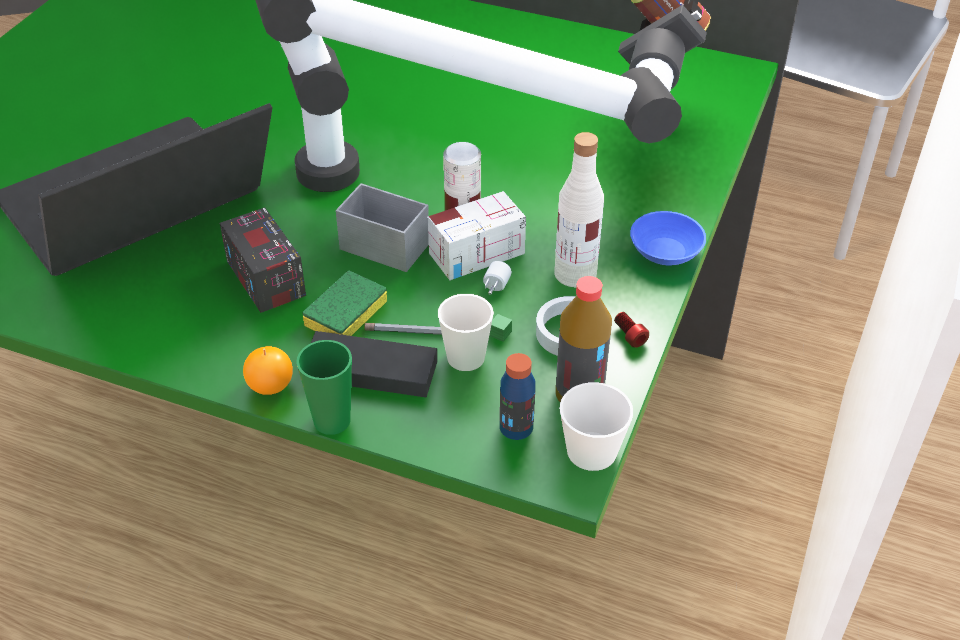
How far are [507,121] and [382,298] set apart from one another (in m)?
0.474

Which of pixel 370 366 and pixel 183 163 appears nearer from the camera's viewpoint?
pixel 370 366

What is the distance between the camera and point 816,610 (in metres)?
1.534

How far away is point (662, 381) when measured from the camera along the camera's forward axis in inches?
100.05

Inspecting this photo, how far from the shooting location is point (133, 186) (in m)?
1.587

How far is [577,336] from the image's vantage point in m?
1.401

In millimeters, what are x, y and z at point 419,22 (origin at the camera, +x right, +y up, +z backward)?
(-83, 407, -1619)

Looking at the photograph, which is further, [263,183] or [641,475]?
[641,475]

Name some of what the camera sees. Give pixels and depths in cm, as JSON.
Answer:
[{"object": "can", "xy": [461, 174], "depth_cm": 165.2}, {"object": "sponge", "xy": [345, 305], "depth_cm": 159.0}]

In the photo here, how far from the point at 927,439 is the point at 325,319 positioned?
4.708 feet

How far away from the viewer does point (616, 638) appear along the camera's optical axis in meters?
2.099

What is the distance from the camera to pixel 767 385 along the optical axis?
2534 mm

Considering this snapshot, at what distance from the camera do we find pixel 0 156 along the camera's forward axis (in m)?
1.868

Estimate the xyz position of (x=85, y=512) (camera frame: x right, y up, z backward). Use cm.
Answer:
(-76.5, -37.3, -229.2)

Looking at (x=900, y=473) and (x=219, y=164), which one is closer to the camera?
(x=900, y=473)

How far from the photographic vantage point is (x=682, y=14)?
170.5cm

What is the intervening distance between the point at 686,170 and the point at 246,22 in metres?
0.869

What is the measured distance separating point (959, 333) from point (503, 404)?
58.2cm
